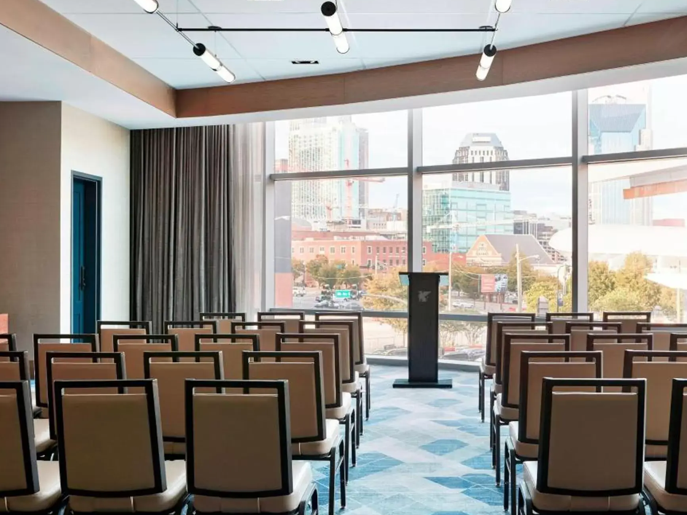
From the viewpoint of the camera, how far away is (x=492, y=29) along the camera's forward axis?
23.3ft

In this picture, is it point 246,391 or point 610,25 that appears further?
point 610,25

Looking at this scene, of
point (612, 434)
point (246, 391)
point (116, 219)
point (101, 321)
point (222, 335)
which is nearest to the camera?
point (612, 434)

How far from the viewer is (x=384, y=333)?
10.5 meters

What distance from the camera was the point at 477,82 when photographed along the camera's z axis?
8114mm

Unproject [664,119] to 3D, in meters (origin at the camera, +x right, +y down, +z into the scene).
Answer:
(3.67, -1.58, 8.40)

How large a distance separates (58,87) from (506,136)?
5.19 metres

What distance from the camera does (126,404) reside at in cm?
309

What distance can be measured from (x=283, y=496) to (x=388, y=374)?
6696 millimetres

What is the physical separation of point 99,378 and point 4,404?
0.91 meters

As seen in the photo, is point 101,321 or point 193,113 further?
point 193,113

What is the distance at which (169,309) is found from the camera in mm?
11083

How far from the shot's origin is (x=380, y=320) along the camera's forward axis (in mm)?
10531

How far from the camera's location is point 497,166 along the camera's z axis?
969 centimetres

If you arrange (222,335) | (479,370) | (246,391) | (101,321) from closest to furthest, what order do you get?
(246,391)
(222,335)
(101,321)
(479,370)

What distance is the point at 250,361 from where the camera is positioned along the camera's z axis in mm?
4000

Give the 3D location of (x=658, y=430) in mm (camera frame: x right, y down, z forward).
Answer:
(1532, 844, 3557)

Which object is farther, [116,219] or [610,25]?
[116,219]

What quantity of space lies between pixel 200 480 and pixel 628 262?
6.91 metres

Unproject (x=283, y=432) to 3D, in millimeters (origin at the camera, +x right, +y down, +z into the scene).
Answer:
(-231, 686, 3031)

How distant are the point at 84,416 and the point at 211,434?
492 millimetres

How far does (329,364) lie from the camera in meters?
4.78

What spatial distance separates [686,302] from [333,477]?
233 inches
